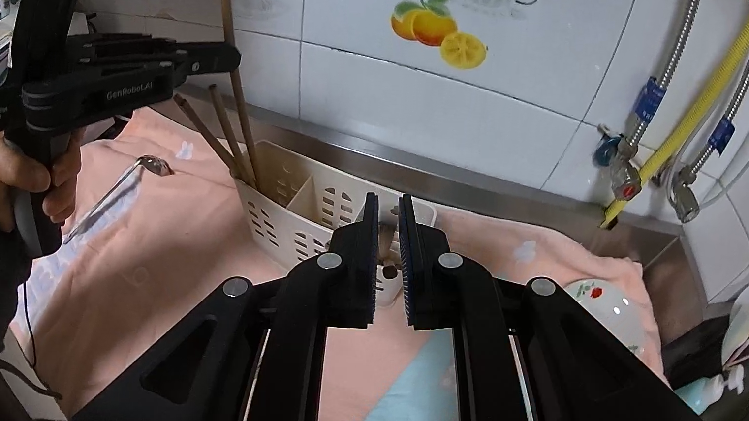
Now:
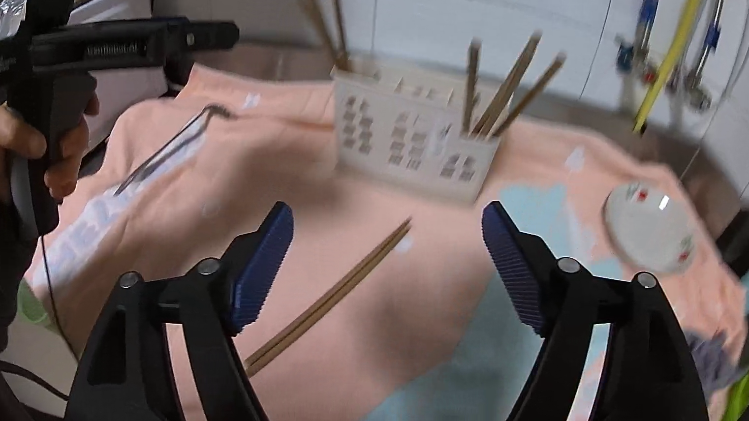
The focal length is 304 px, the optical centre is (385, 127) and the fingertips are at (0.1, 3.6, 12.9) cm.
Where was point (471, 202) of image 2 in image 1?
[388, 302]
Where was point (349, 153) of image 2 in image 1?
[261, 239]
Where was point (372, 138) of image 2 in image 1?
[276, 238]
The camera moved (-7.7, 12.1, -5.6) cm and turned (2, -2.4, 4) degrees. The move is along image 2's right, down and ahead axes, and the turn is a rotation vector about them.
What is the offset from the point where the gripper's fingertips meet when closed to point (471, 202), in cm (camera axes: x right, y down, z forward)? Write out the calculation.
Match in image 1: (388, 302)
Lens distortion: too large to triangulate
Estimated depth ≈ 35.8 cm
Right of the camera ≈ 10.7 cm
Down from the camera ≈ 9.4 cm
Offset = (right, down, depth) − fingertips = (10.7, 9.4, 35.8) − (0.1, 3.6, 12.9) = (10.6, 5.8, 22.9) cm
Between the fingers? no
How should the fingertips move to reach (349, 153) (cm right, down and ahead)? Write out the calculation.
Match in image 1: (261, 239)
Lens distortion: too large to triangulate
Estimated depth ≈ 37.6 cm
Right of the camera = (x − centre x) × depth ÷ focal length = (349 − 385) × 37.6 ÷ 304 = -4.5 cm
Down from the camera = (y − centre y) × depth ÷ focal length = (153 − 127) × 37.6 ÷ 304 = 3.2 cm
Offset = (right, down, depth) − fingertips = (-4.5, 3.2, 37.6) − (0.1, 3.6, 12.9) = (-4.6, -0.4, 24.7) cm
Between the fingers? no
